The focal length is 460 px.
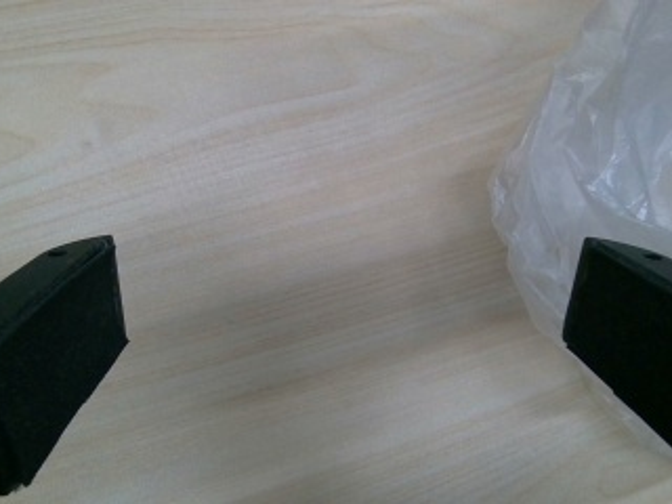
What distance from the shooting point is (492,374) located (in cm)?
15.8

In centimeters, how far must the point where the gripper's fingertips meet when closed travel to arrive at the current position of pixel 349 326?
4.3

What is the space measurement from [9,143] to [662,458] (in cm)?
24.7

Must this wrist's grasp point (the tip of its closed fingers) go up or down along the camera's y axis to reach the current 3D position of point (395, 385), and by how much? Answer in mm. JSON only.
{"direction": "down", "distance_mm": 37}

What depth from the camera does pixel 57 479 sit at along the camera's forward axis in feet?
0.430

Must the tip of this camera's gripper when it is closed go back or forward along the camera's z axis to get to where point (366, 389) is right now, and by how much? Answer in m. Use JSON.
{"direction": "forward", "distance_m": 0.037}

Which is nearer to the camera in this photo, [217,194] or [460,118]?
[217,194]

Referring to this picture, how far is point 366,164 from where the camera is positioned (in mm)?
165

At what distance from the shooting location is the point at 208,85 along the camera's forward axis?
162mm

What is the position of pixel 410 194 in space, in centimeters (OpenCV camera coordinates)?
(2.7, -2.1, 16.6)

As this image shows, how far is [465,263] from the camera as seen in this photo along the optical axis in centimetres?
16.4

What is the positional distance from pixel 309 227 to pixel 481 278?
0.063m

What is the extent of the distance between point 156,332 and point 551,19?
7.68 inches

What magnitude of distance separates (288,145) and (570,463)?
14.5 centimetres

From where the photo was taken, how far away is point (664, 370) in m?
0.077

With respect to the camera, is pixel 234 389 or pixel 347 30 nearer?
pixel 234 389

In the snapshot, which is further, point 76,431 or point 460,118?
point 460,118

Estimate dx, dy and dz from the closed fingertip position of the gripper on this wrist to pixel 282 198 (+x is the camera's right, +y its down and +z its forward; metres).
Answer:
(-0.022, -0.026, 0.044)

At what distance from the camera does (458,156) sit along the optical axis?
0.172 meters

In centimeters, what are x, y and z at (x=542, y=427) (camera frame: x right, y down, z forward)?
(7.0, 5.9, 15.7)

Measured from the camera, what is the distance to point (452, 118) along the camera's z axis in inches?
6.87

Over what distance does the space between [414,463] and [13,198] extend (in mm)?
157

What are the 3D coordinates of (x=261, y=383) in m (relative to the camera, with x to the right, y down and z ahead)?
(-0.024, 0.042, 0.146)

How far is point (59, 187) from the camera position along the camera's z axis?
147mm

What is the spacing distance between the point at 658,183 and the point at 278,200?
142mm
